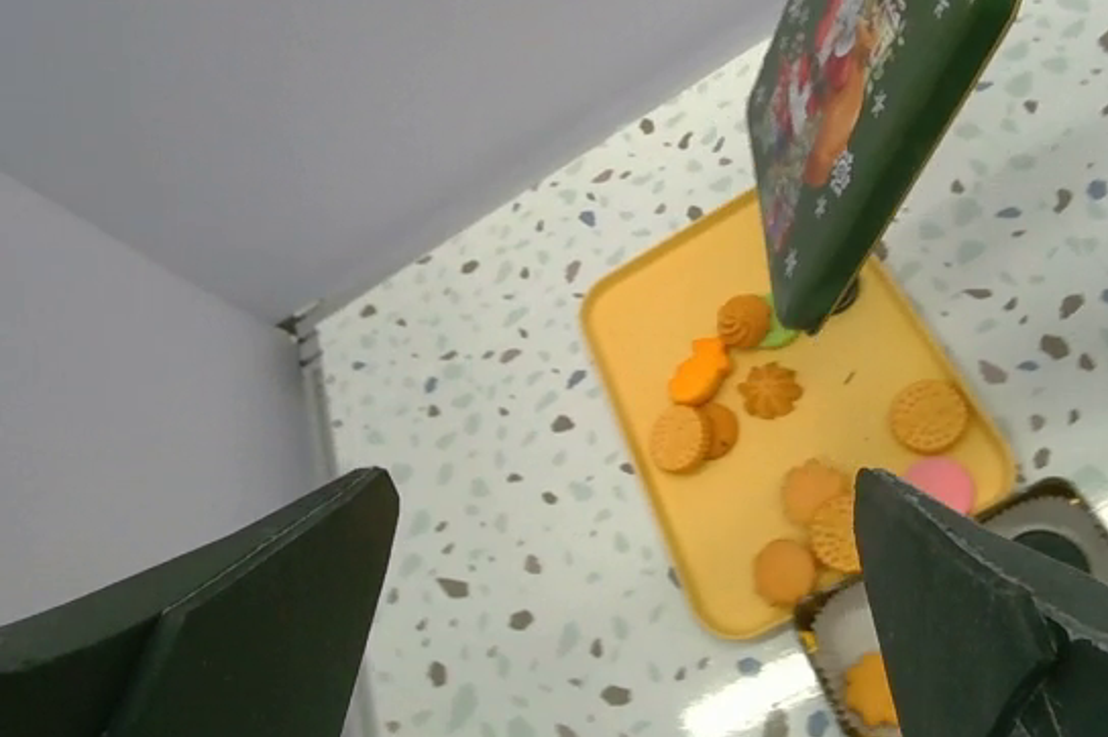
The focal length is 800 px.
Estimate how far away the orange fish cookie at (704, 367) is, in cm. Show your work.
Physical size ≈ 5.6 cm
Edge pixels: (681, 404), (721, 341)
Size in the image = √((721 - 681)² + (404 - 341)²) = 75 px
Distance = focal length · physical size / size in the image = 800 · 5.6 / 75 = 59.7 cm
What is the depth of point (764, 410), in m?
0.548
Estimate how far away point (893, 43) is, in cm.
27.2
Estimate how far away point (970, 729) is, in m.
0.094
